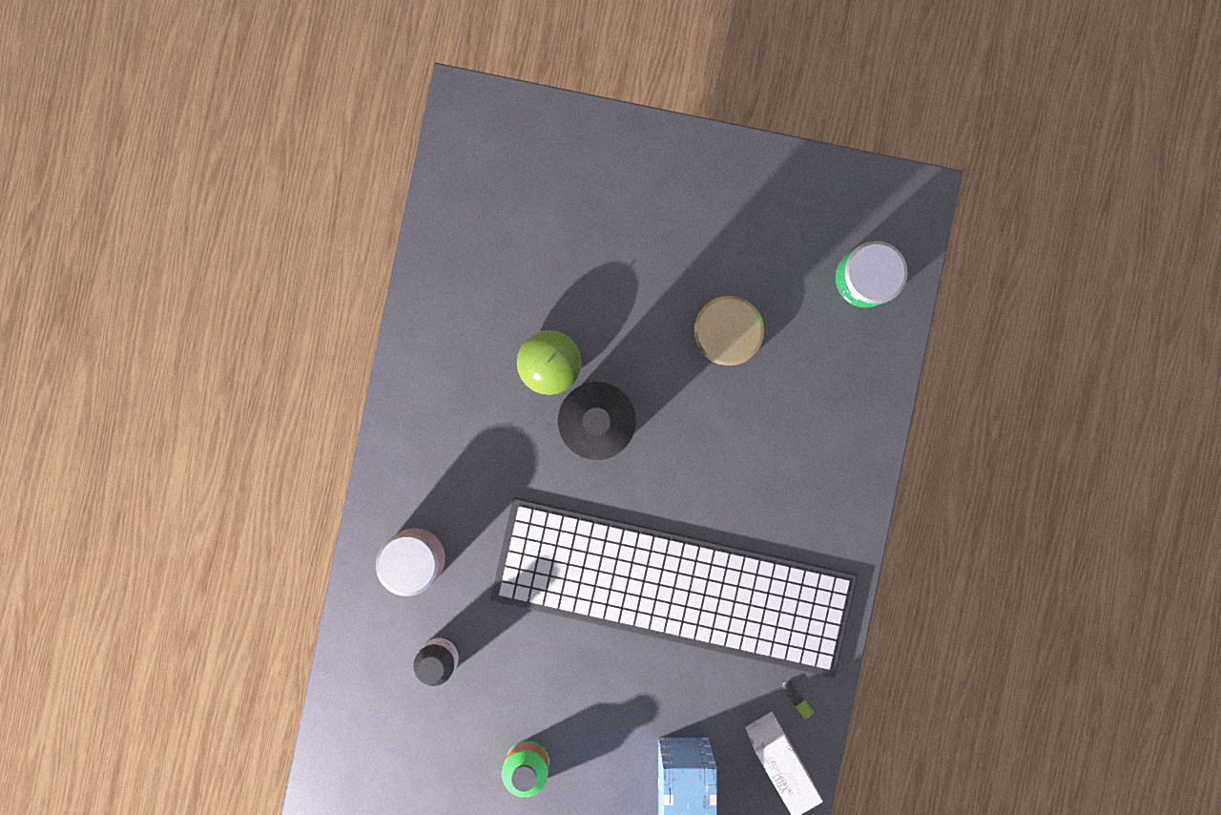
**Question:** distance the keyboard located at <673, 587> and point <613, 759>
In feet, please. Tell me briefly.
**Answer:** 0.7 ft

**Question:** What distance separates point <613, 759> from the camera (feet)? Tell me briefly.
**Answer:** Roughly 8.4 ft from the viewpoint.

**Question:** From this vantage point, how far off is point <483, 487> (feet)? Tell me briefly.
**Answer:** It's roughly 8.4 ft from the lens.

